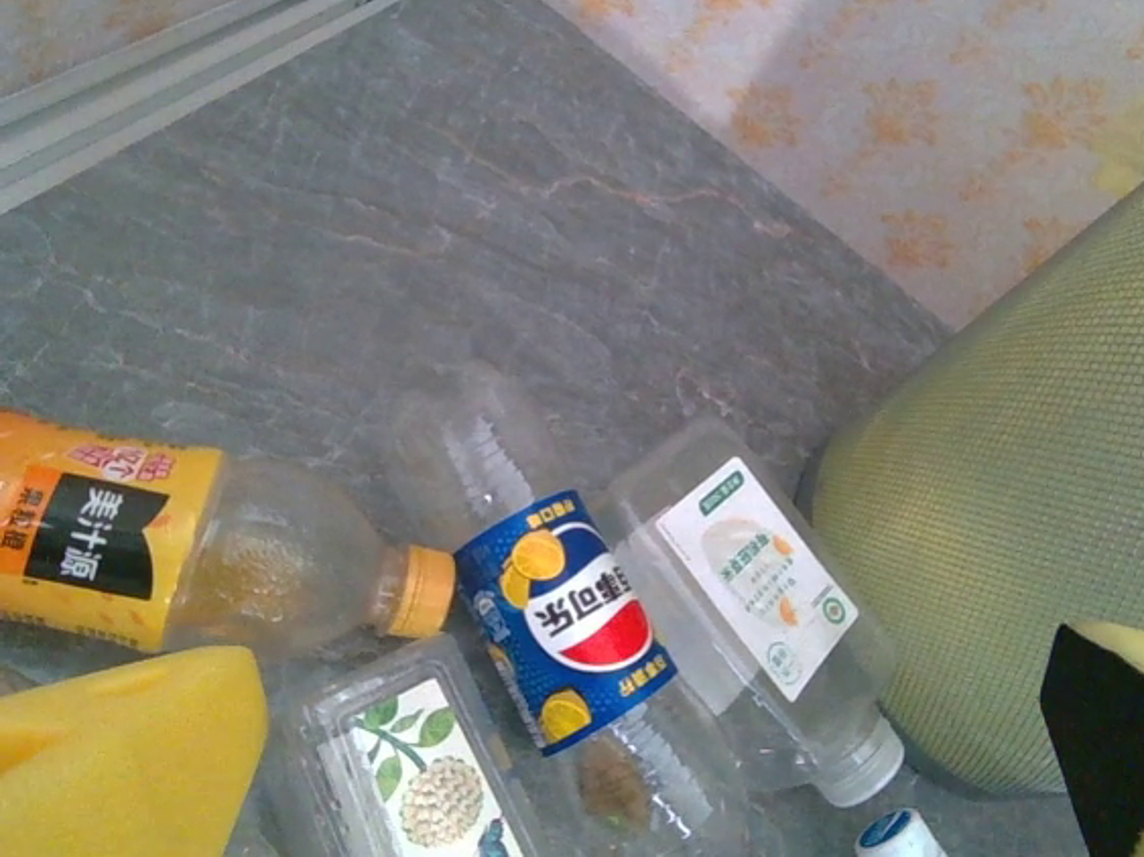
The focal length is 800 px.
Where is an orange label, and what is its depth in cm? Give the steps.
Location: (102, 512)
Edge pixels: (75, 632), (111, 437)
Size in the image = √((111 − 75)² + (632 − 437)²) = 198 px
Actual size ≈ 5.5 cm
Distance from the camera = focal length × actual size ÷ size in the image = 800 × 5.5 ÷ 198 = 22.2 cm
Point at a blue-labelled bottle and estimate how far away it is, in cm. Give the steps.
Location: (480, 480)
Edge pixels: (495, 661), (633, 593)
Size in the image = √((633 − 495)² + (661 − 593)²) = 154 px
Actual size ≈ 5.4 cm
Distance from the camera = focal length × actual size ÷ size in the image = 800 × 5.4 ÷ 154 = 28.1 cm
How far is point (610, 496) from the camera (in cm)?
31.8
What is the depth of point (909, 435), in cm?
36.4
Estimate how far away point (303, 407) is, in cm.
32.4
